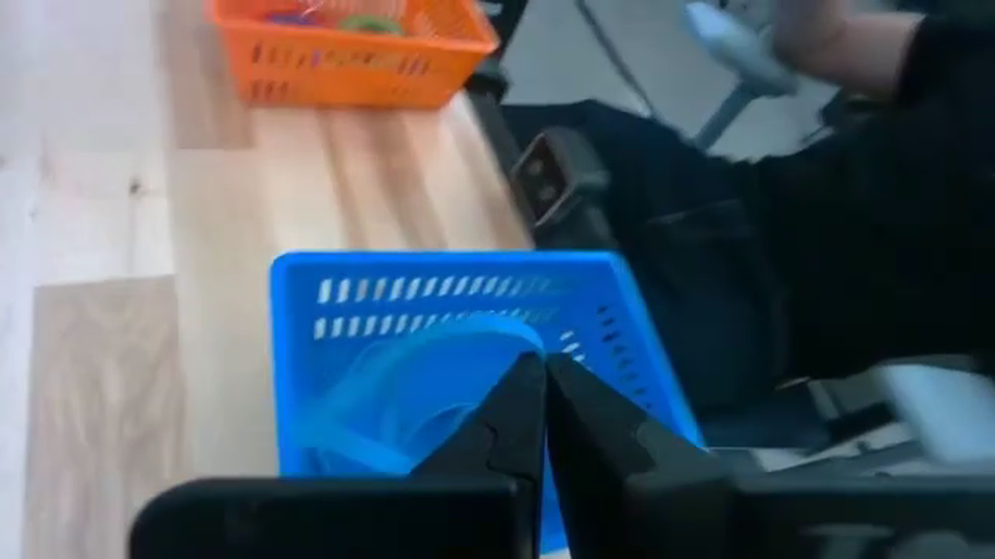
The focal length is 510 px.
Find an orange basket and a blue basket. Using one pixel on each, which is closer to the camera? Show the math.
Orange basket: at (302, 64), depth ≈ 26.4 cm
Blue basket: at (358, 300), depth ≈ 20.3 cm
Comparison: 20.3 < 26.4
Answer: blue basket
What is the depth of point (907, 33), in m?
0.564
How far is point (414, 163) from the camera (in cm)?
30.7
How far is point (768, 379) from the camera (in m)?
0.629
